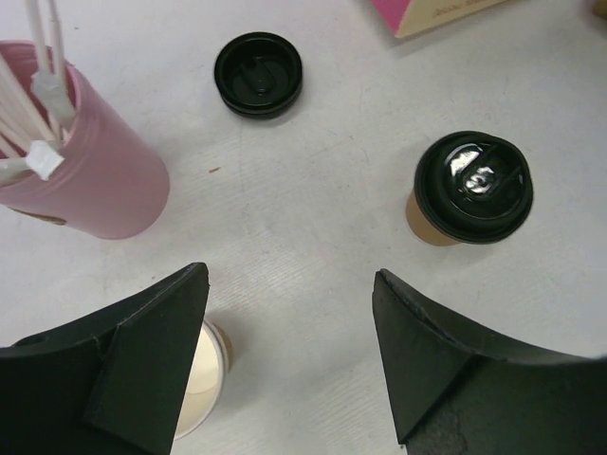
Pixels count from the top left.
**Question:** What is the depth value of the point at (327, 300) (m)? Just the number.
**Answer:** 0.36

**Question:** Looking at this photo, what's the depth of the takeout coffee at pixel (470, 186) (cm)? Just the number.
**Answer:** 27

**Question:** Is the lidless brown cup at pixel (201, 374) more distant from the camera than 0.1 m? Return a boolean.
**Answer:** True

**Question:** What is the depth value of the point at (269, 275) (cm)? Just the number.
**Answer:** 36

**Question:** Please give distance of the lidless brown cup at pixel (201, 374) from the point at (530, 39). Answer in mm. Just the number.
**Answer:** 492

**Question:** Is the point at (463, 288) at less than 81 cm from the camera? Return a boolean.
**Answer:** True

